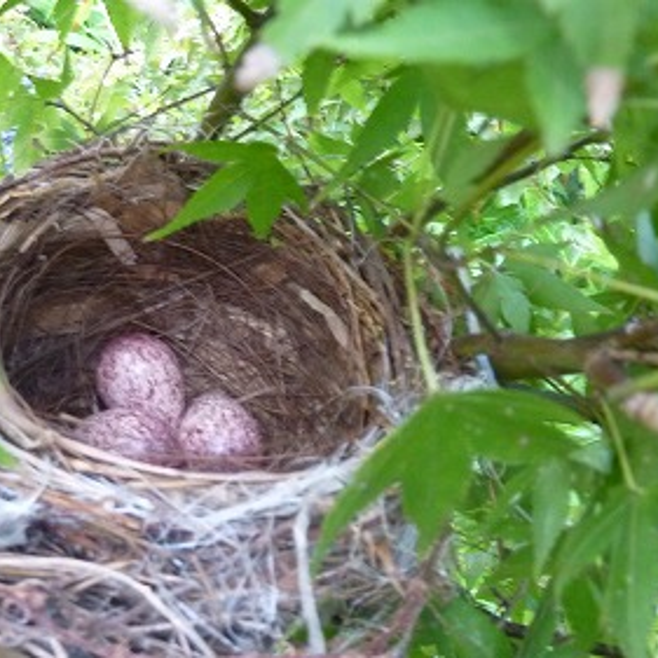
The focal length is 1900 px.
farthest of the serrated leaf near (450, 455) and the surface at (136, 183): surface at (136, 183)
range the leaf stem near (417, 321) to the serrated leaf near (450, 455) (meters): 0.038
the surface at (448, 19) → the surface at (136, 183) length (meters): 0.223
